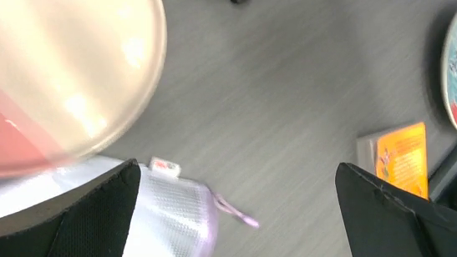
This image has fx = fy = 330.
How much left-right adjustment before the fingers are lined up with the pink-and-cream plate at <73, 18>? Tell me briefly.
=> Close to 12.2 centimetres to the left.
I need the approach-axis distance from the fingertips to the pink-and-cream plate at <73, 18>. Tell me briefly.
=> About 13.1 centimetres along the axis.
